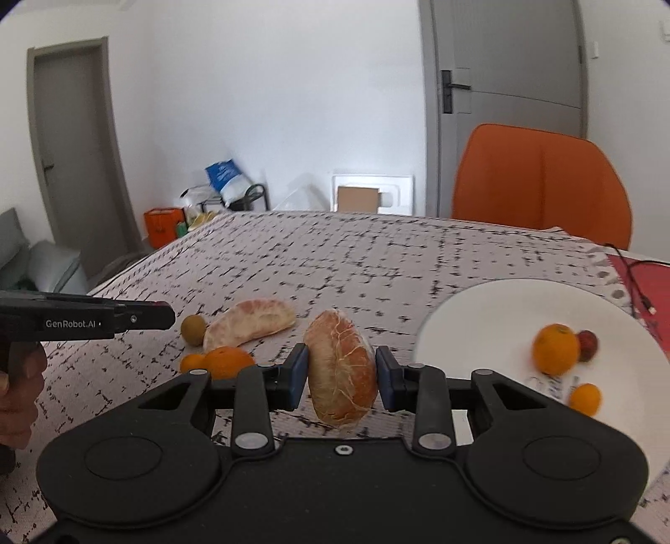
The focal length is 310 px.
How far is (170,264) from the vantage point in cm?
41.5

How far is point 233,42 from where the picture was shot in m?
1.50

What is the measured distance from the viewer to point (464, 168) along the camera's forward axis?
60.6cm

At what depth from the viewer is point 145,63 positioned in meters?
1.69

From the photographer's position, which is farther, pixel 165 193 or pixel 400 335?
pixel 165 193

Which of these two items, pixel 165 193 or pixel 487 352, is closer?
pixel 487 352

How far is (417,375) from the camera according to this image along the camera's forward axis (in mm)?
97

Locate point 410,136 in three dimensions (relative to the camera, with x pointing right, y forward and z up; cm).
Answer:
(34.9, 152.5, 74.4)

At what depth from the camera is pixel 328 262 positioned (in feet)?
1.22

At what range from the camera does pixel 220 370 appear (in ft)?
0.62

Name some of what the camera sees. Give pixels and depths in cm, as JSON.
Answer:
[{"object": "small tangerine", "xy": [586, 398], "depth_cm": 14.5}, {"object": "brownish round fruit", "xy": [193, 329], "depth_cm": 25.1}, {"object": "small red fruit", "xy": [588, 344], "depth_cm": 18.3}, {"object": "peeled pomelo segment", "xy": [341, 370], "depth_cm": 12.1}, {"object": "orange chair", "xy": [540, 184], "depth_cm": 61.9}, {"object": "grey door", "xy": [506, 96], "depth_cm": 122.3}]

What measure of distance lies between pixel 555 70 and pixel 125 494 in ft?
6.04

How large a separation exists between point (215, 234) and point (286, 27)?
65.33 inches

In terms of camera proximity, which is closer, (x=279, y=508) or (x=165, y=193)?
(x=279, y=508)

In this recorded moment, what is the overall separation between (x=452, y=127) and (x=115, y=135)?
8.661 feet

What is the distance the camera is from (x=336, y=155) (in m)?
1.72

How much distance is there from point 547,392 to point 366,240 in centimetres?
29.8

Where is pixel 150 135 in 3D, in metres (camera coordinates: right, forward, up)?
(-1.607, 2.028, 1.167)
